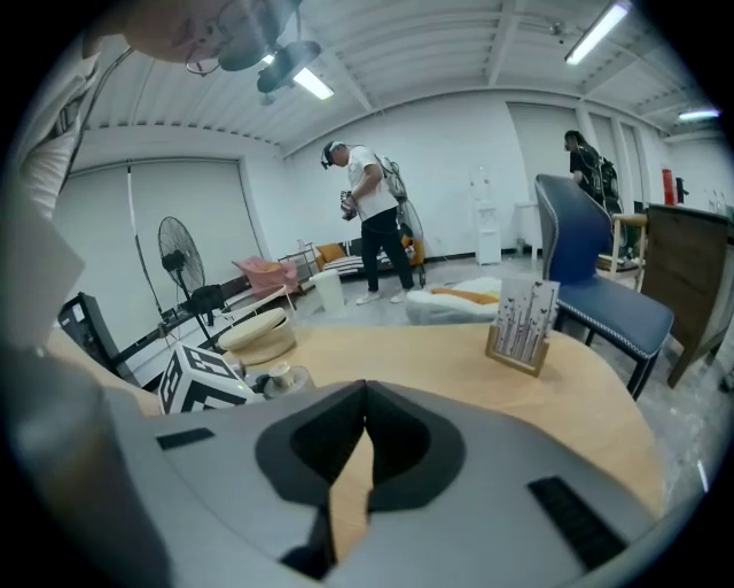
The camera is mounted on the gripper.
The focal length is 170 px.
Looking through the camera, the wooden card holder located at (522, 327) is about 23 cm away.
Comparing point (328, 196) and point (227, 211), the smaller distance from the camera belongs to point (227, 211).
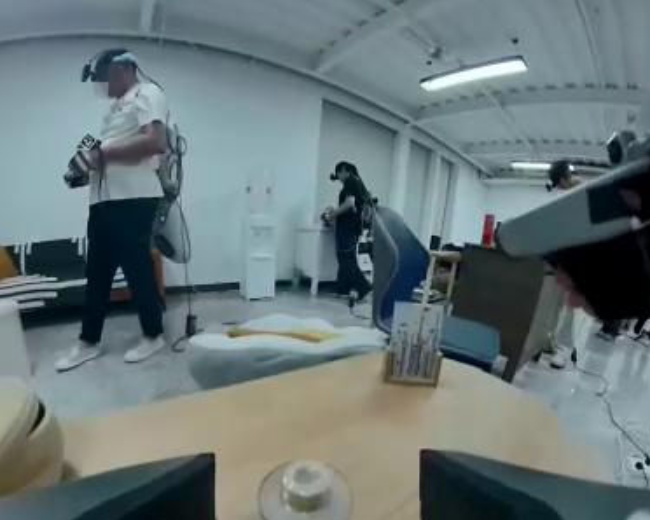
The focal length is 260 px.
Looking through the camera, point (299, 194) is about 351 cm away.
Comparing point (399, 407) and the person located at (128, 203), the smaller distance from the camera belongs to point (399, 407).
